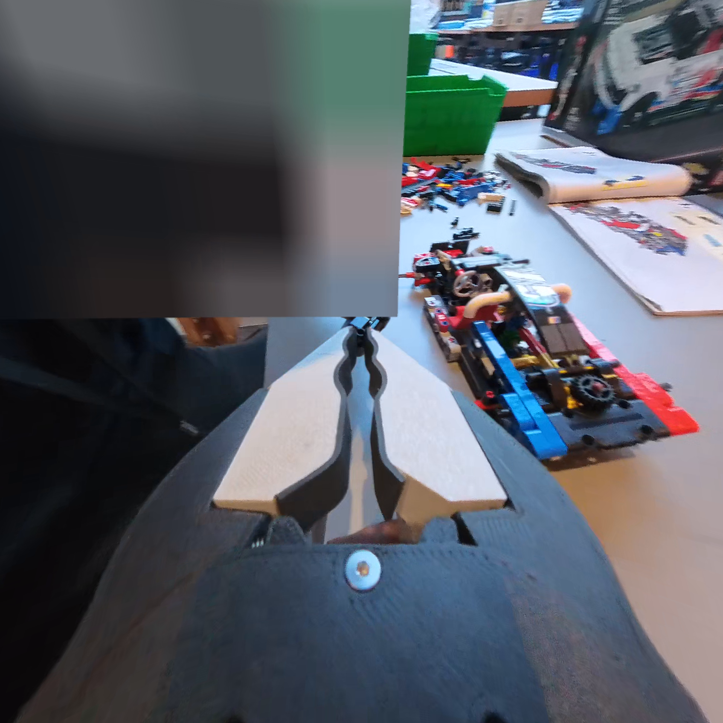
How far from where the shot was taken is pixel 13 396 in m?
0.153

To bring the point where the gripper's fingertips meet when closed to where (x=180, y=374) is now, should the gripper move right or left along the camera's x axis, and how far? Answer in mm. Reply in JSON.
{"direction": "left", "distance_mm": 158}

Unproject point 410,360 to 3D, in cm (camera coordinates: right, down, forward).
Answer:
(1.8, 0.0, 11.2)

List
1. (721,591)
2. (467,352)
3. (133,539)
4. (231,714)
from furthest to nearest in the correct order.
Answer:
(467,352)
(721,591)
(133,539)
(231,714)

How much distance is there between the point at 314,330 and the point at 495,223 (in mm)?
307

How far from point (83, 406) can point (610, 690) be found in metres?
0.248

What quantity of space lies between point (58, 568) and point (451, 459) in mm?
218

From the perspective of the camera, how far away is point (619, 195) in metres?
0.434

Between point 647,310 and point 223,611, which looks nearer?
point 223,611

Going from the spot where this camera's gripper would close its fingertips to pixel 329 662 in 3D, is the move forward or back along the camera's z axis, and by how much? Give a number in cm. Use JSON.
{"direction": "back", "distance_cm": 11.2}

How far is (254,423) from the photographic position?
3.28 inches

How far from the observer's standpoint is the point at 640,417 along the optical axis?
0.521ft

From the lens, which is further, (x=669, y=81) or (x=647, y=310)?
(x=669, y=81)

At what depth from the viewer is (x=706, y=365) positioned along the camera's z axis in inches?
9.45

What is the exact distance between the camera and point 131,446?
7.99 inches

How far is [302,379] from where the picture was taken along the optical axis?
10.1 centimetres

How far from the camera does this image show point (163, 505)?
2.48 inches

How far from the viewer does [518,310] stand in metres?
0.216

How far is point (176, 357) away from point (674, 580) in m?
0.360

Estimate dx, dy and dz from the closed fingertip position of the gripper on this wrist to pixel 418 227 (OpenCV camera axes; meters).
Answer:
(0.079, -0.170, 0.263)

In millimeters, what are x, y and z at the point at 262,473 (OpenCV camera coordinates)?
(-23, 26, 70)

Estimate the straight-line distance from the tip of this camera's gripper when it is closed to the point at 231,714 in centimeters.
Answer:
13.0

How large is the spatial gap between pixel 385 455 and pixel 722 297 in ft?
1.348

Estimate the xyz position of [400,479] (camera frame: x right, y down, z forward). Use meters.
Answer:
(0.009, 0.027, 0.069)

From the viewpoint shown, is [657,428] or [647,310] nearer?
[657,428]

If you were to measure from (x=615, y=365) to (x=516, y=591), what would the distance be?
7.14 inches

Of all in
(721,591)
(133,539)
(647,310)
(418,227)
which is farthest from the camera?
(418,227)
